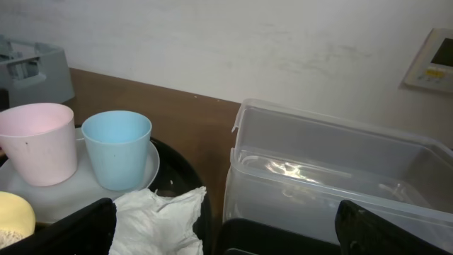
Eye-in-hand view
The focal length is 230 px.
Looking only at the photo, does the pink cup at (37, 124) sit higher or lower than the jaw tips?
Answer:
higher
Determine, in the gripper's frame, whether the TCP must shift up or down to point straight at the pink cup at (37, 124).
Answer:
down
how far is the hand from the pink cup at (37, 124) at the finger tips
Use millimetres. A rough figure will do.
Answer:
301 millimetres
